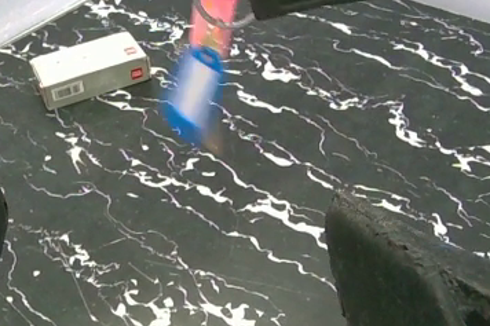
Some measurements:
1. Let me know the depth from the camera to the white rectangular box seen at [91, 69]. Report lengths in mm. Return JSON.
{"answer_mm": 546}
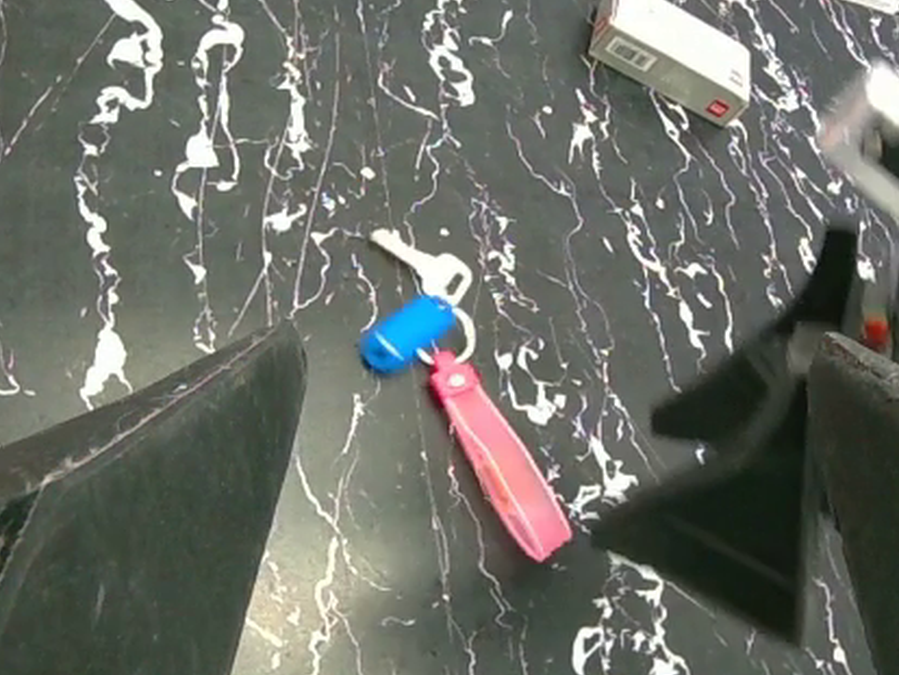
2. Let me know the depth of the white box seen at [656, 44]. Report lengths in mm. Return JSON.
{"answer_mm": 561}
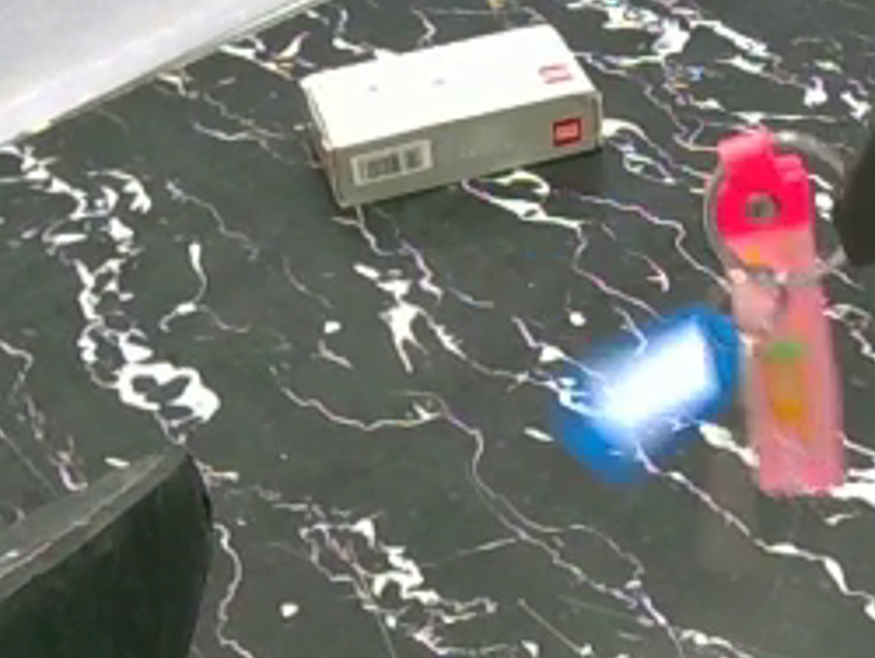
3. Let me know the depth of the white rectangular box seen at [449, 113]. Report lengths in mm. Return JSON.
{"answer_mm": 552}
